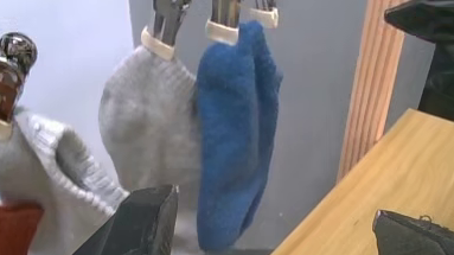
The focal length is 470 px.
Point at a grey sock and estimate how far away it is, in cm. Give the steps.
Pixel: (148, 121)
Edge pixels: (113, 160), (199, 151)
Size in the image = √((199 − 113)² + (160 − 151)²) = 86 px
Physical size ≈ 6.2 cm
Depth = focal length × physical size ÷ size in the image = 470 × 6.2 ÷ 86 = 33.9 cm
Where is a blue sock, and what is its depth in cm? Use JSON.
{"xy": [228, 99], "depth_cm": 31.4}
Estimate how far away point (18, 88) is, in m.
0.204
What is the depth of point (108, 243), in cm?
7.3
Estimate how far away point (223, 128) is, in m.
0.328
